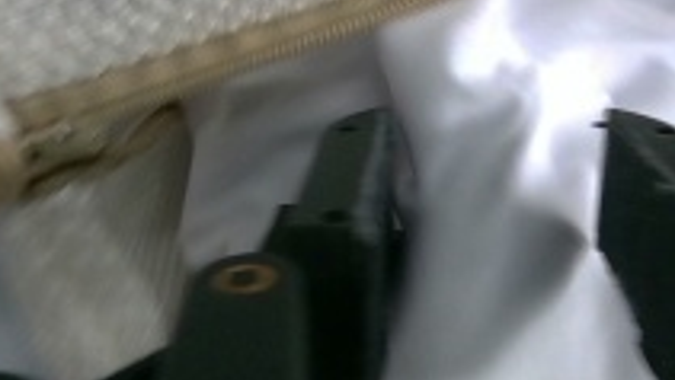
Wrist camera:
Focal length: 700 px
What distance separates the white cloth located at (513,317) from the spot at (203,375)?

2.1 inches

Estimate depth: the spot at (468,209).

4.1 inches

